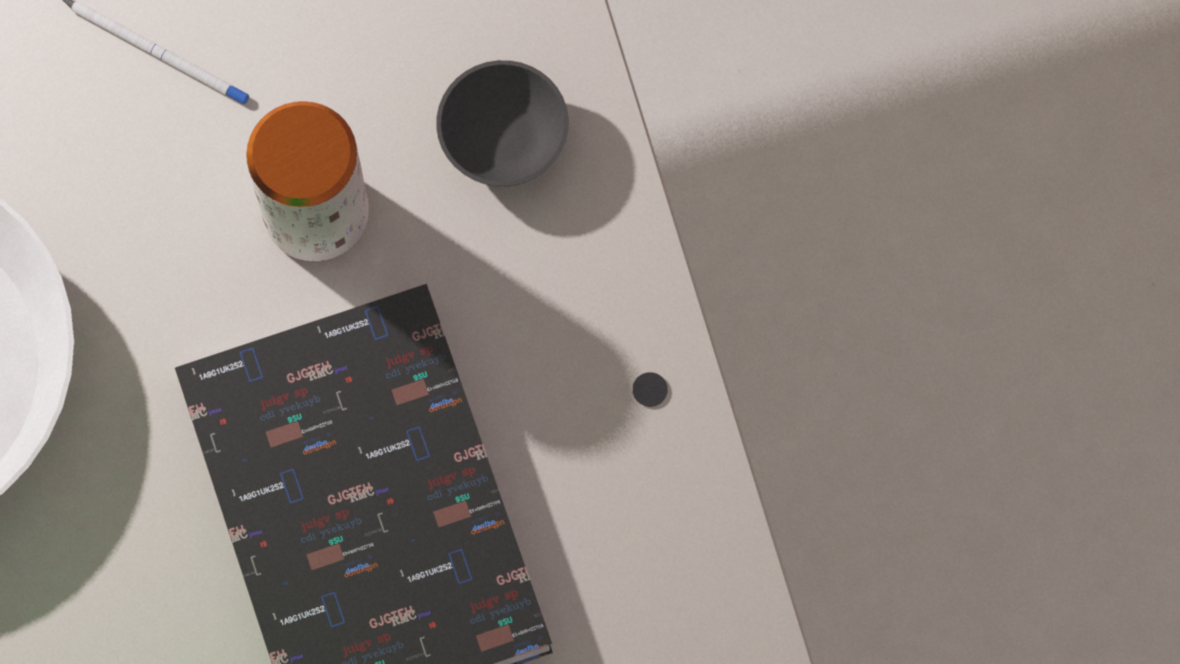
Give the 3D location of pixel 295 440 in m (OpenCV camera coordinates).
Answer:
(-0.178, 0.065, 2.386)

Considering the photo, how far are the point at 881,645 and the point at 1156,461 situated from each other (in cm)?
27.7

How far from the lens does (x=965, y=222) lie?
130.53 inches

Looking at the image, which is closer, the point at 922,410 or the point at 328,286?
the point at 328,286

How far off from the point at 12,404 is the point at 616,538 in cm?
37.9

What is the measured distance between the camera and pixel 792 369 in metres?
3.282

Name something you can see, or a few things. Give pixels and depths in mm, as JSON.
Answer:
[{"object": "pen", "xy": [158, 51], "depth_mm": 2477}, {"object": "book", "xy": [363, 494], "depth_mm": 2376}]

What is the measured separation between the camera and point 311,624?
2355 millimetres

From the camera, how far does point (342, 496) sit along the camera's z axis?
237.6 centimetres

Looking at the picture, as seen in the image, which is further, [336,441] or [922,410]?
[922,410]

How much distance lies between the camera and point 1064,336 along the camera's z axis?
10.788 ft

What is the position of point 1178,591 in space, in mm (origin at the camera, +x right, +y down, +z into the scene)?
(481, 213, 3230)

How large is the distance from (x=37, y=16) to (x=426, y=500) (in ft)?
1.339

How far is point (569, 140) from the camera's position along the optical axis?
2467mm

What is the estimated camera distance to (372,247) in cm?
244.9

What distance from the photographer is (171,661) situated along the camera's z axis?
238.1 centimetres

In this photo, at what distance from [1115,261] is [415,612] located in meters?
1.116
